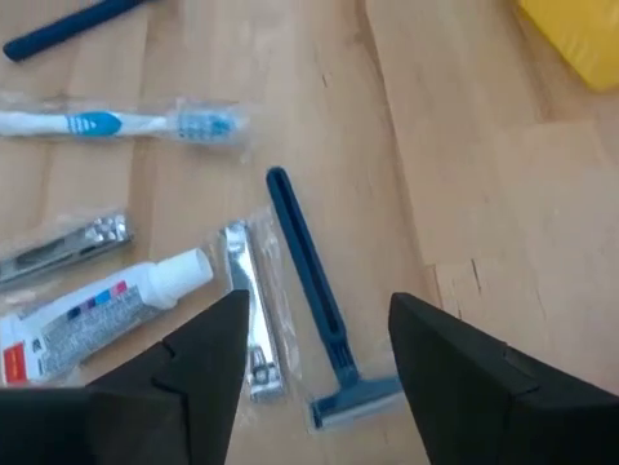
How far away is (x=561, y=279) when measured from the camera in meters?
0.18

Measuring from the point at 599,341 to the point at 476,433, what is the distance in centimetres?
12.9

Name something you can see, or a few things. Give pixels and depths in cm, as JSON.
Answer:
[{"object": "toothpaste tube", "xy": [99, 317], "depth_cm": 16.6}, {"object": "blue razor", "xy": [317, 310], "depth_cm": 17.4}]

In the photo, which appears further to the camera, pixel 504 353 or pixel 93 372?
pixel 93 372

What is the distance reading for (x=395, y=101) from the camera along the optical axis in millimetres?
221

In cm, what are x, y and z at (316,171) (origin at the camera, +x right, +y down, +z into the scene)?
(0.3, -3.0, 20.7)

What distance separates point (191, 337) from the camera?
0.07 meters

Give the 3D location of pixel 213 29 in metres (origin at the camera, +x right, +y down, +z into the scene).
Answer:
(-0.059, -0.125, 0.256)

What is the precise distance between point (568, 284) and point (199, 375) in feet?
0.54

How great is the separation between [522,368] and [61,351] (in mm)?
174

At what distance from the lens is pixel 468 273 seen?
180 millimetres

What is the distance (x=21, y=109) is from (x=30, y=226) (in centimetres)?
8.5

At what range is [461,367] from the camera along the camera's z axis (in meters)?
0.07

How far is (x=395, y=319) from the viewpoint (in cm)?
10.4

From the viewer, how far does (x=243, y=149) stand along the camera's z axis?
21.7 cm

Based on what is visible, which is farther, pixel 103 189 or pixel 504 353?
pixel 103 189

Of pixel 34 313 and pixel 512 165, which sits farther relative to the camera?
pixel 512 165

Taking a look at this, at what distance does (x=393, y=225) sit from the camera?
19.2 cm
